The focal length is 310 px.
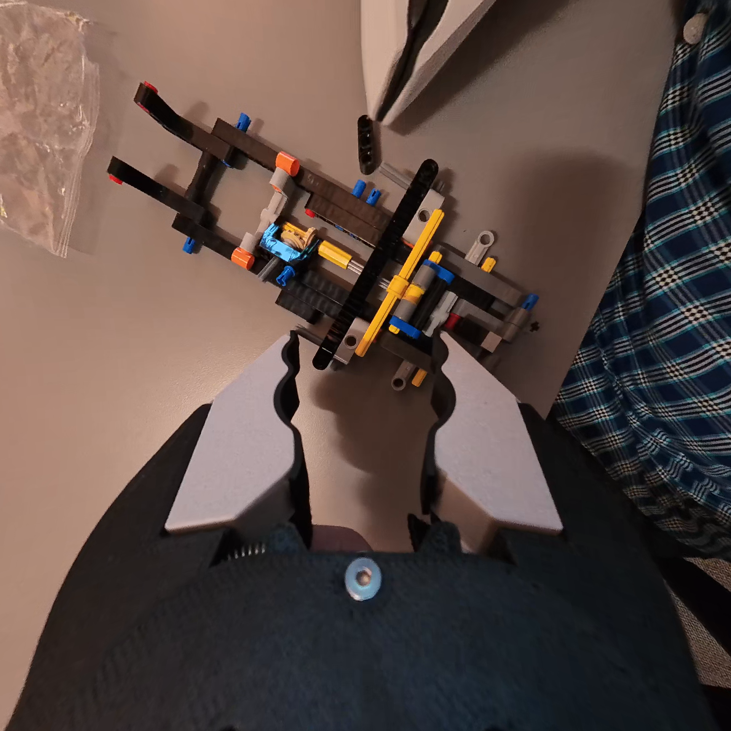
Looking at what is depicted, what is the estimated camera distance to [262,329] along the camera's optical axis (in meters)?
0.17

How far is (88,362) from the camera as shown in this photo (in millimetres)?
170

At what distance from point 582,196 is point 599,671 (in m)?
0.19

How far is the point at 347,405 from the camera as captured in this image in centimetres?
16.8

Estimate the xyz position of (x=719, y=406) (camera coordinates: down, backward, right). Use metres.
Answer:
(0.019, -0.144, 0.166)

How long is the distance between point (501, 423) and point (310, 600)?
2.44 inches

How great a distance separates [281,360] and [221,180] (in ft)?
0.38

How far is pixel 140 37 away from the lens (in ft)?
0.51

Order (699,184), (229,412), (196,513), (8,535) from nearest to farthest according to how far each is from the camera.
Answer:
1. (196,513)
2. (229,412)
3. (699,184)
4. (8,535)

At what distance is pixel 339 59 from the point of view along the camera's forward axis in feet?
0.50

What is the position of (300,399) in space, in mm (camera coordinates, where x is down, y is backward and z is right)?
(18, -168, -35)

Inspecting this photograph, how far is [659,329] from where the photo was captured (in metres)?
0.15

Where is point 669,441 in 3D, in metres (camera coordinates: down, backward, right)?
(0.047, -0.190, 0.188)

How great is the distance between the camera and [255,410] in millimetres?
88

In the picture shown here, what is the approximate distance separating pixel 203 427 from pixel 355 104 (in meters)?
0.17

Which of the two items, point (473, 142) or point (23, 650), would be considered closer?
point (473, 142)

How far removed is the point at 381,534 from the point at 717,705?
0.20m

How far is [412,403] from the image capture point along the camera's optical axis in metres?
0.17

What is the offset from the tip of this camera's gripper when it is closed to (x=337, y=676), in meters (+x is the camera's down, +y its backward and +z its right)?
(0.056, 0.112, -0.004)

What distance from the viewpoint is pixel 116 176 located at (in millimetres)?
143

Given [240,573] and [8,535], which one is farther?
[8,535]

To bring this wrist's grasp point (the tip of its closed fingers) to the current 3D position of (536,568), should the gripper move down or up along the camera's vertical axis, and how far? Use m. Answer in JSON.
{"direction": "down", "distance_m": 0.051}

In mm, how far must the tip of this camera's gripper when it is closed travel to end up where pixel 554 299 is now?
99

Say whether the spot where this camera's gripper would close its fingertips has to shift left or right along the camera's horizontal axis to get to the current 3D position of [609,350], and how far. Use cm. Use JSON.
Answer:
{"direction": "right", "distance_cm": 15.7}

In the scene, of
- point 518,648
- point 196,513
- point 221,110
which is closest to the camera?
point 518,648

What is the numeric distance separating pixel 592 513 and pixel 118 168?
0.22m

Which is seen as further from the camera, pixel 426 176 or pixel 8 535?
pixel 8 535
